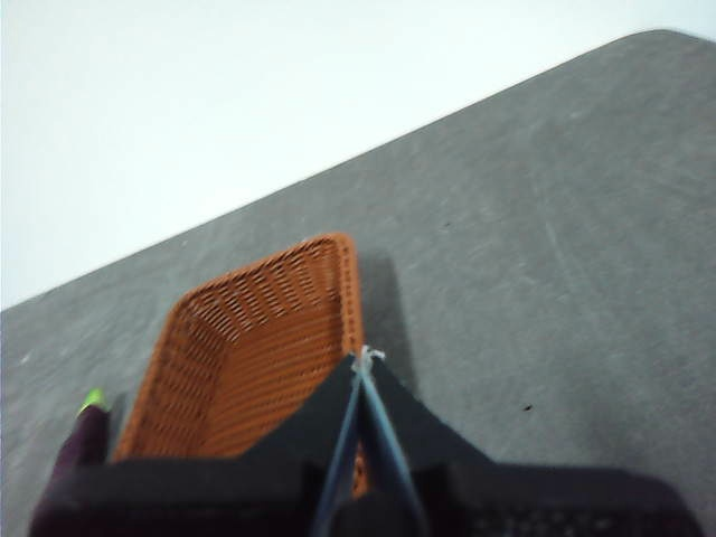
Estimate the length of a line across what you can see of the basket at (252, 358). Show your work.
Actual size ~ 22.1 cm
Edge pixels: (114, 453), (356, 260)
Size in pixels = sqrt((356 - 114)**2 + (453 - 260)**2) = 310 px
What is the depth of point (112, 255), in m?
0.808
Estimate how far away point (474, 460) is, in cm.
7.7
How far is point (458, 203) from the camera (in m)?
0.546
